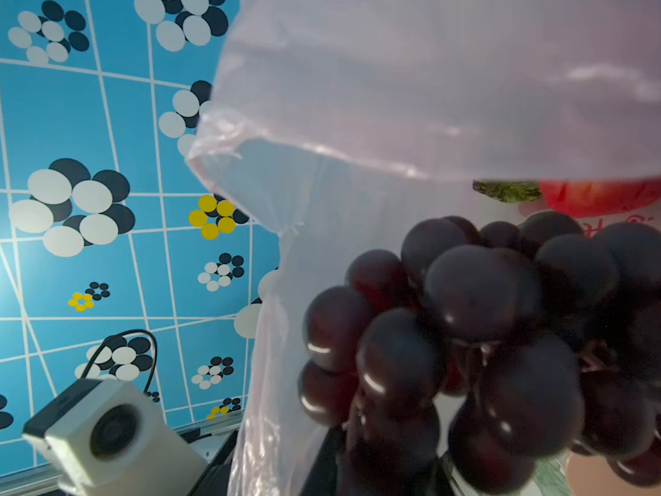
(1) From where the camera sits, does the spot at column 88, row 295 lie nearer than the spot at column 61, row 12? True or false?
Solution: False
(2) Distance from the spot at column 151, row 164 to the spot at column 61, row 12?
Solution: 7.5 inches
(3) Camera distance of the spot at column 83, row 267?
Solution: 23.5 inches
